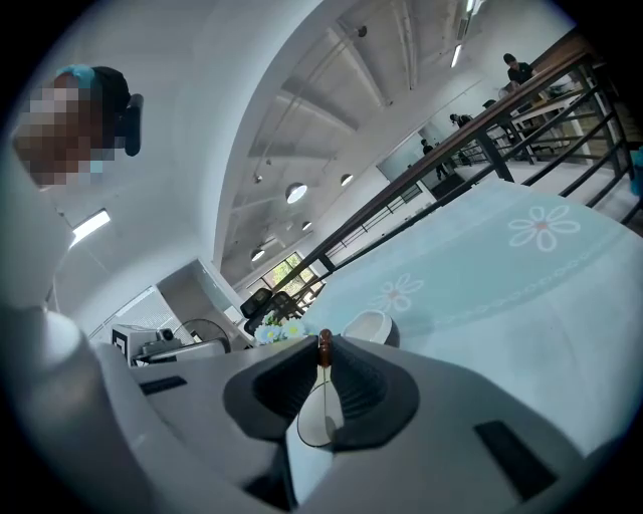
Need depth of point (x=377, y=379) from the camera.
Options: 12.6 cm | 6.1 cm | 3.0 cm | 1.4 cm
6.1 cm
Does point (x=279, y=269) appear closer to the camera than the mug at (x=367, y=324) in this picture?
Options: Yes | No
No
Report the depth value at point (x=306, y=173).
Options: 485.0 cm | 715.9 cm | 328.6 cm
485.0 cm
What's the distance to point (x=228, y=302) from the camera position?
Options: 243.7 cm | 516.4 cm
243.7 cm
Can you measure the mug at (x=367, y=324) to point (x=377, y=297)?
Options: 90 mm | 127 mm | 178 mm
178 mm
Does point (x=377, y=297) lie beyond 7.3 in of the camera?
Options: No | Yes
Yes
